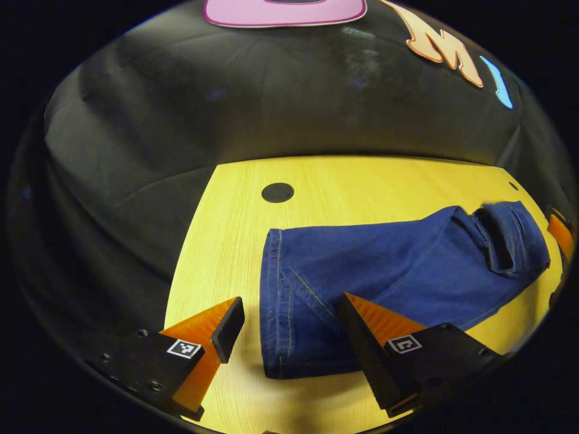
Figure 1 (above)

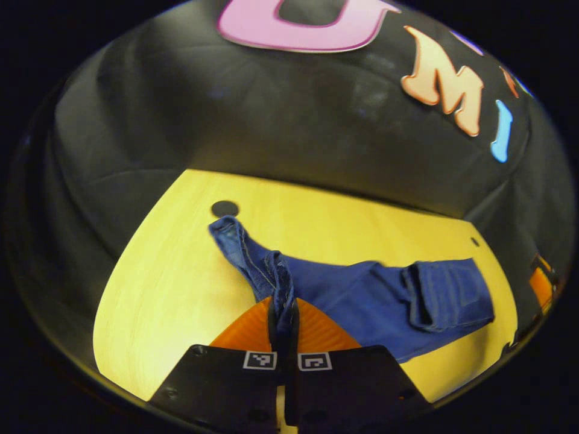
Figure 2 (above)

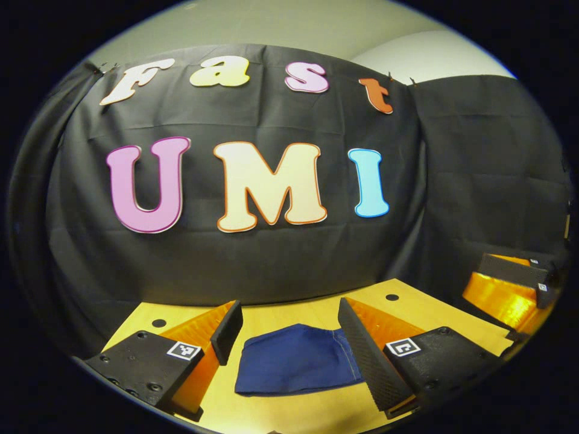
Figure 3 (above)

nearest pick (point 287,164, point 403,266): point 287,164
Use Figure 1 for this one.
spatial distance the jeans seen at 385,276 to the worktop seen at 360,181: 22 cm
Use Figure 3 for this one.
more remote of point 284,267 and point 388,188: point 388,188
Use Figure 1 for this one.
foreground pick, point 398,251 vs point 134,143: point 398,251
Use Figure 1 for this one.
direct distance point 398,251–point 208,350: 21 cm
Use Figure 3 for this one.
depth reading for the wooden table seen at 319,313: 56 cm
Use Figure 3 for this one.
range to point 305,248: 62 cm
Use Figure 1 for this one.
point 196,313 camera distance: 16 cm
